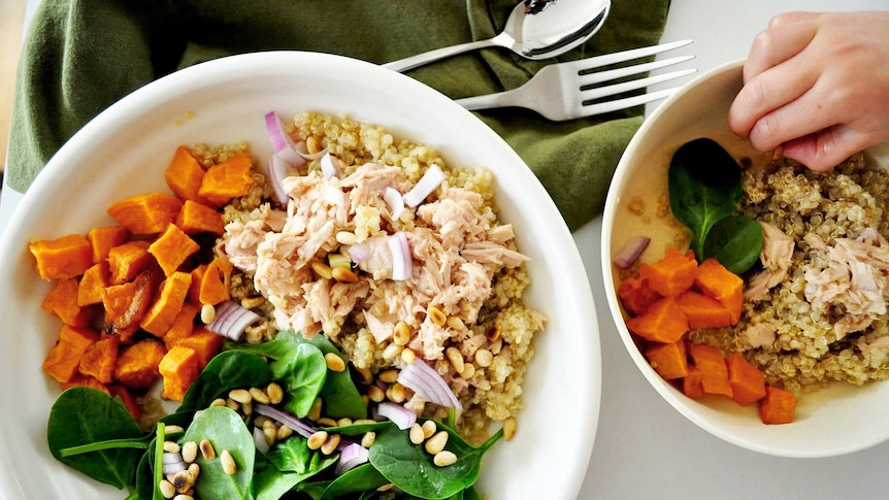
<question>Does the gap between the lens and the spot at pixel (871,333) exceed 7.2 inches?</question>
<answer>yep</answer>
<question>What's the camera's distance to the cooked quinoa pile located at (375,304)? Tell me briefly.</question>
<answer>The camera is 15.7 inches from the cooked quinoa pile located at (375,304).</answer>
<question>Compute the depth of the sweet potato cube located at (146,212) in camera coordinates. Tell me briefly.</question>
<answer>I'd say 15.9 inches.</answer>
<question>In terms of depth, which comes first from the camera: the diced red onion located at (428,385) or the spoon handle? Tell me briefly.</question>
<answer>Going with the diced red onion.</answer>
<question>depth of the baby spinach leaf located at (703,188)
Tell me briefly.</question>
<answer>It's 16.8 inches away.</answer>
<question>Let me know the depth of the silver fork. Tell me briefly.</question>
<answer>About 17.6 inches from the camera.</answer>
